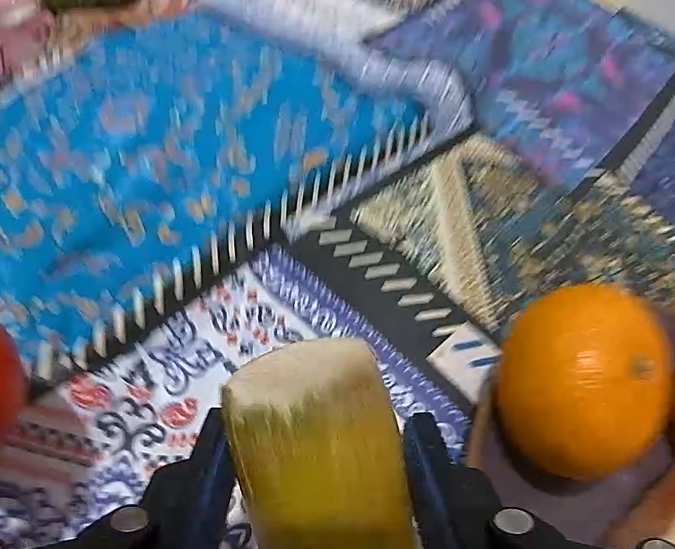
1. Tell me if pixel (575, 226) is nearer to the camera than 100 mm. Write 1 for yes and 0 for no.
0
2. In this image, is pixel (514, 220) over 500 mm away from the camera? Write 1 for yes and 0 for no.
0
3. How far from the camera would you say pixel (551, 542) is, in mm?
68 mm.
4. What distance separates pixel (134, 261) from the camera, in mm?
224 mm.
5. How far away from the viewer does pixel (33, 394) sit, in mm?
158 mm.
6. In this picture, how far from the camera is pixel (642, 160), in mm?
314 mm.
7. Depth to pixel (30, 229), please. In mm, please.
223 mm.
